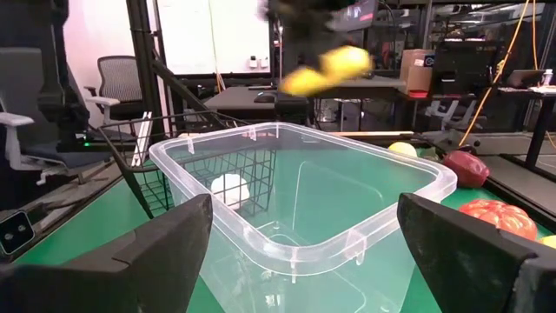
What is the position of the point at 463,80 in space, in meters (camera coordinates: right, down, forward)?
(1.507, -0.645, 2.327)

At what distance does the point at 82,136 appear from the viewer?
822mm

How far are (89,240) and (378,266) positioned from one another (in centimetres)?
39.2

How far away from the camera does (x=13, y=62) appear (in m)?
2.04

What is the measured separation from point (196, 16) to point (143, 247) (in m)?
3.94

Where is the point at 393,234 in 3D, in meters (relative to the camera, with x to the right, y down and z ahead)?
(0.069, 0.047, 0.175)

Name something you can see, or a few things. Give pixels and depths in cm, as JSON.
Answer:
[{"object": "office chair", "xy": [117, 78], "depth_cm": 341.9}]

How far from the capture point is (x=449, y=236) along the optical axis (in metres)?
0.08

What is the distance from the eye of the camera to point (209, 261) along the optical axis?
0.26 meters

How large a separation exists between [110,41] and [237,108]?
3139 millimetres

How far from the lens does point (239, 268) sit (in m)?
0.19

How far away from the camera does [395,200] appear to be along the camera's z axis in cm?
25.6

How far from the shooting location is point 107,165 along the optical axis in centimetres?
65.7

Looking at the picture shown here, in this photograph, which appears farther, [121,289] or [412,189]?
[412,189]

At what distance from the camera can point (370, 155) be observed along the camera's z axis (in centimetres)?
26.8

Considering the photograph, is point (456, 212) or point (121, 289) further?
point (456, 212)

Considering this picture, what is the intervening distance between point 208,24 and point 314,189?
3660 millimetres

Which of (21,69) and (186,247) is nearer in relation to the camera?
(186,247)
